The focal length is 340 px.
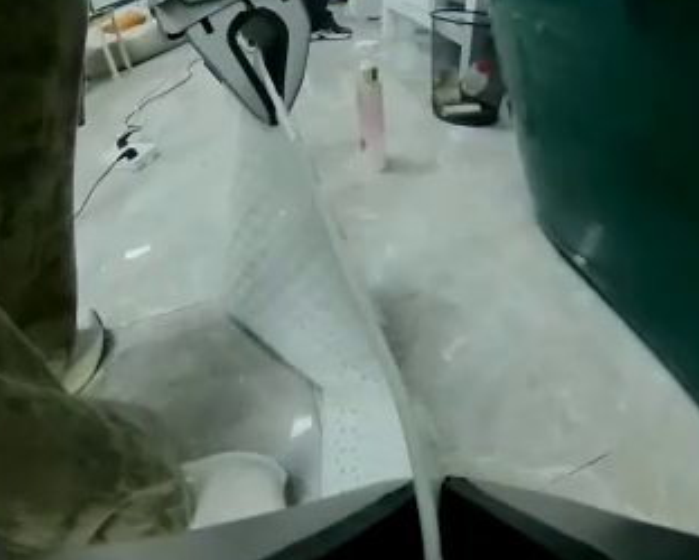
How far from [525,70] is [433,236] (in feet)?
1.018

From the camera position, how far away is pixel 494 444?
355 mm

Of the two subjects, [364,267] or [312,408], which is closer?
[312,408]

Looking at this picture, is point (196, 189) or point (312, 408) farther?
point (196, 189)

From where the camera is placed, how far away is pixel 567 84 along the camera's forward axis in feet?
1.152

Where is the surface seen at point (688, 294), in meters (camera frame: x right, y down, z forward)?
(0.405, 0.007, 0.280)

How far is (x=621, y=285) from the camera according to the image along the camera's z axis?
398 millimetres

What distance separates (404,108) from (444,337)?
759 mm

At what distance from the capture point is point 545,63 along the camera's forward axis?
0.370 meters

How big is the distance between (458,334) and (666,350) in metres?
0.319

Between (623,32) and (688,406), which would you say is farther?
(688,406)

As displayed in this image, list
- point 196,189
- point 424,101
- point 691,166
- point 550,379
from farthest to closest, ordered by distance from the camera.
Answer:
1. point 424,101
2. point 196,189
3. point 550,379
4. point 691,166

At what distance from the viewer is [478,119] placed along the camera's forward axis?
0.841m

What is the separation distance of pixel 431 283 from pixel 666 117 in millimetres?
391

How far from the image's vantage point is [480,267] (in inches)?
20.99

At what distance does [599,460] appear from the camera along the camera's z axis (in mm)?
308

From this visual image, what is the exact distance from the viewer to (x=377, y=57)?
1.306 m

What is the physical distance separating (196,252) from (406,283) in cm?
40.9

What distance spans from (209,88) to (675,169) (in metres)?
1.512

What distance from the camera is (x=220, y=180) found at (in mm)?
808

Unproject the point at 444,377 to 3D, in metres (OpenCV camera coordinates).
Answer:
(0.123, 0.130, 0.424)

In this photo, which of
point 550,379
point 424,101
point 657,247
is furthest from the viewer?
point 424,101

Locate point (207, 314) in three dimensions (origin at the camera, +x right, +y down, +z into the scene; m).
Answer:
(-0.229, 0.052, 0.548)
